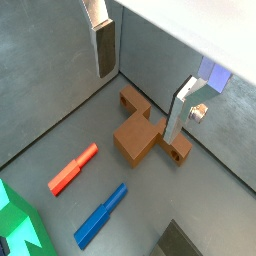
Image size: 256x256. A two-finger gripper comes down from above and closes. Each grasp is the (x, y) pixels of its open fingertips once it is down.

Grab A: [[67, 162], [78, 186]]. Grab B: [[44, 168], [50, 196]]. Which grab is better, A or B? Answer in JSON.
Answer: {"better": "A", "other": "finger_hits_object"}

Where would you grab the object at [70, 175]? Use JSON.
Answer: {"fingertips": [[71, 158], [79, 184]]}

